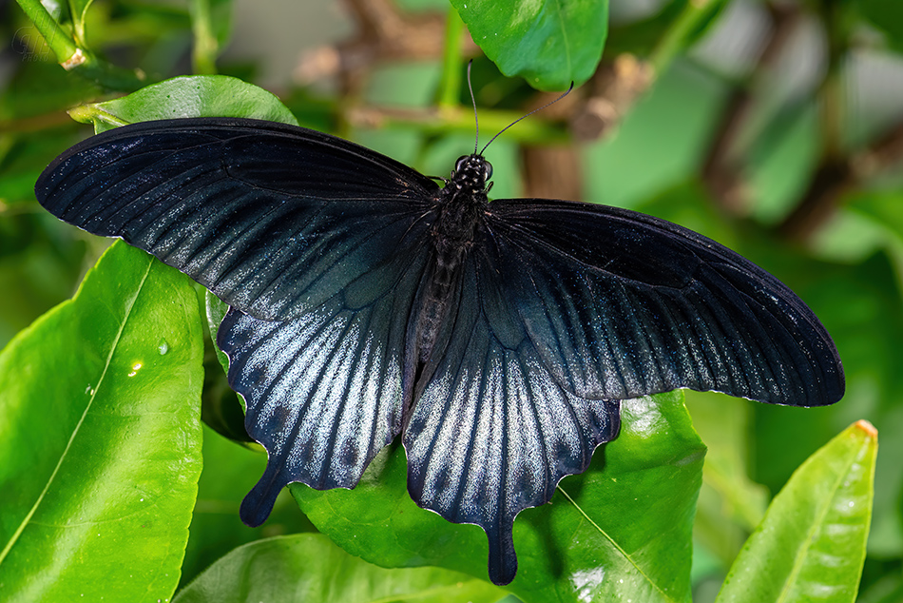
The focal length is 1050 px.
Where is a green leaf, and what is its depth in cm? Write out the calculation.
Pixel: (187, 102)
Edges: (69, 111), (277, 98)
Apparent span = sqrt((277 - 69)^2 + (111 - 98)^2) = 208 px
Actual span ≈ 3.1 cm
Distance = focal length * actual span / apparent span = 1050 * 3.1 / 208 = 15.6 cm
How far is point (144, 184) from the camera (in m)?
0.155
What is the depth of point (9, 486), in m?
0.144
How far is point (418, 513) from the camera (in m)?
0.163
